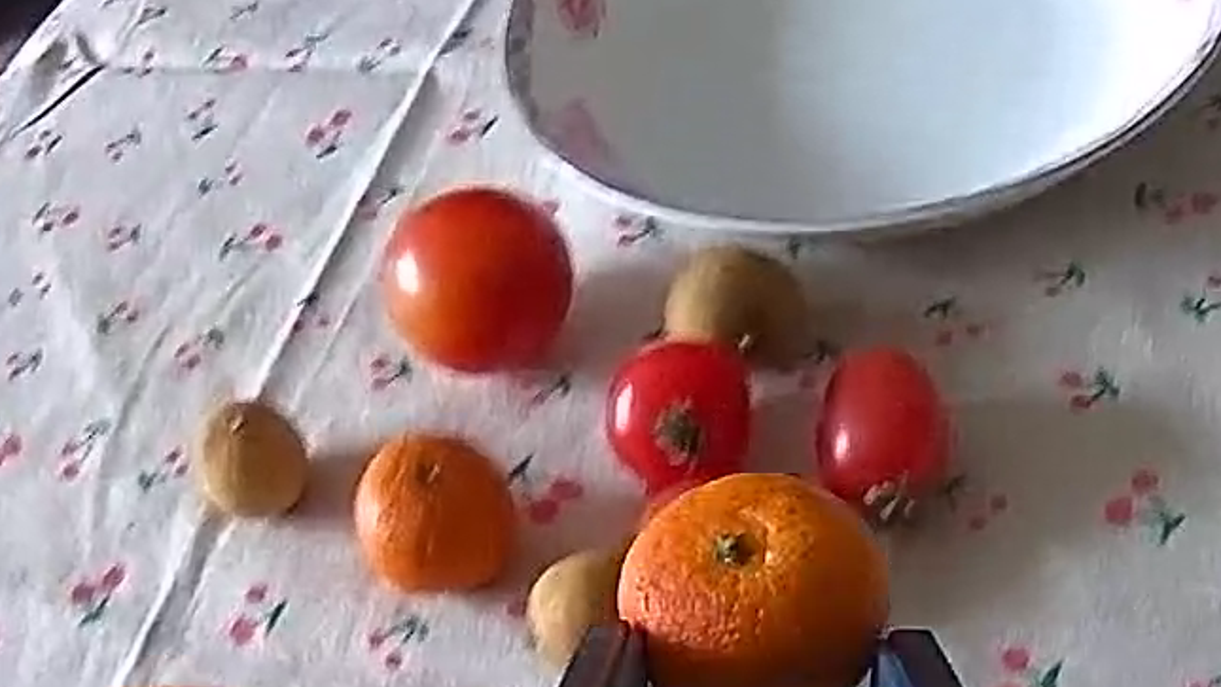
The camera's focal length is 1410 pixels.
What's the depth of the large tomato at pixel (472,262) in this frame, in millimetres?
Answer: 297 mm
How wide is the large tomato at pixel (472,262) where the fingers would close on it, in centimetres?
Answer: 4.3 cm
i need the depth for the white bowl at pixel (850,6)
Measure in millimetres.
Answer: 375 mm
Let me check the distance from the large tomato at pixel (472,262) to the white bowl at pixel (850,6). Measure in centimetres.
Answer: 13.8 cm
